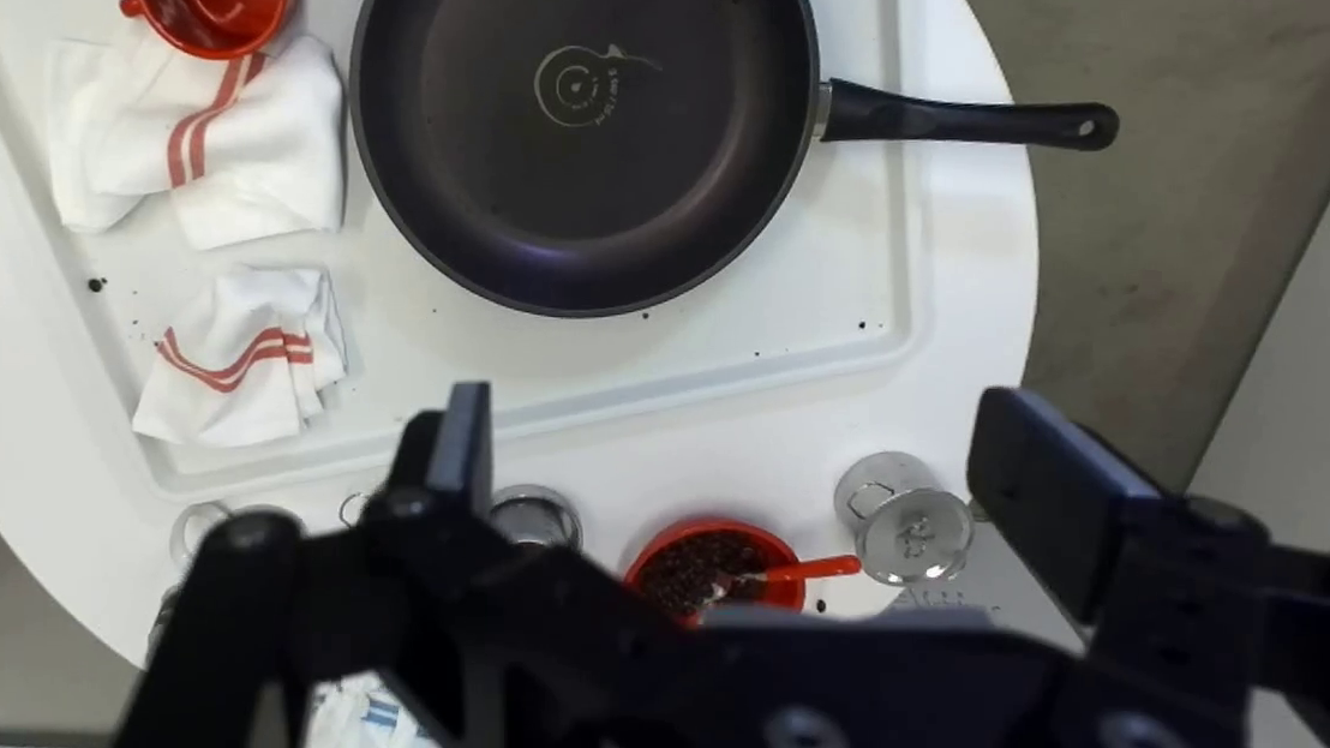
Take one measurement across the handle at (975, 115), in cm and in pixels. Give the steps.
True size ~ 18.5 cm
Endpoints: (828, 110), (1118, 121)
Size in pixels = sqrt((1118 - 828)**2 + (121 - 110)**2) = 290 px
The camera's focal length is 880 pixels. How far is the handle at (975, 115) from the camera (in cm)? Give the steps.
Depth = focal length * true size / size in pixels = 880 * 18.5 / 290 = 56.1 cm
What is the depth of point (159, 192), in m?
0.657
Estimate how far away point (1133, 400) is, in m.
1.712
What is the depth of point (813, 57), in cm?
57.5
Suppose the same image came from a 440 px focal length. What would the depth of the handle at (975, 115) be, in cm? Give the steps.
Depth = focal length * true size / size in pixels = 440 * 18.5 / 290 = 28.1 cm
